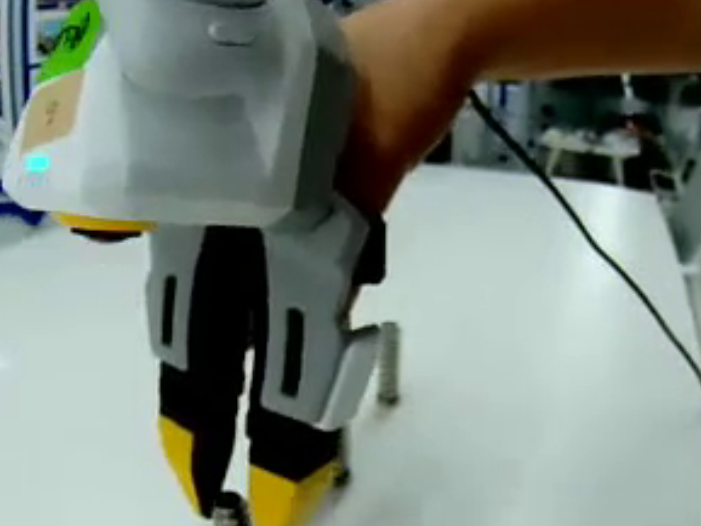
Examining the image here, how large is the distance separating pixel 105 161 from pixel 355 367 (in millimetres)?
91

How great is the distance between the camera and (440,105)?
0.150m

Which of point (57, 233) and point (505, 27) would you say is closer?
point (505, 27)

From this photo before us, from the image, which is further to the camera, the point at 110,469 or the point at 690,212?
the point at 690,212

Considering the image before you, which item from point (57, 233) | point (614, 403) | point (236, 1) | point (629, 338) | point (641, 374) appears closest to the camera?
point (236, 1)

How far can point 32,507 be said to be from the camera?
0.233 metres

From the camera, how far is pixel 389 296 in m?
0.547

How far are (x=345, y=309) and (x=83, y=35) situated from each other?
9.8 cm

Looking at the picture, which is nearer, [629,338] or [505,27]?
[505,27]

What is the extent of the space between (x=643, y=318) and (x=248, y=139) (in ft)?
1.707

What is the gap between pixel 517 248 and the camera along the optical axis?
740 millimetres

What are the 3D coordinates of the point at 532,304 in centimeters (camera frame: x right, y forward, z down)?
(19.3, 52.3, 3.9)

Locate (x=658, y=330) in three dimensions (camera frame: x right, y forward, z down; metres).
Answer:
(0.319, 0.462, 0.058)

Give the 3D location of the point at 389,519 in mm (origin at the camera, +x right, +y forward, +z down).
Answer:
(20, 238, 130)

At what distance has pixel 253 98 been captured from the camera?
0.332 feet

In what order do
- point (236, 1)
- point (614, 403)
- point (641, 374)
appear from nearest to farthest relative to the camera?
point (236, 1) → point (614, 403) → point (641, 374)

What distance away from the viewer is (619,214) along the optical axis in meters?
1.050

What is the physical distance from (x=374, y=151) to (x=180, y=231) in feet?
0.229

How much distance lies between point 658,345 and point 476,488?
288 millimetres

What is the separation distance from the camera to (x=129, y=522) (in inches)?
9.07

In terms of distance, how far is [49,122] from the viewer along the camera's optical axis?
92mm

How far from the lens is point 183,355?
0.560 ft

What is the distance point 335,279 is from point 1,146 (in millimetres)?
2295
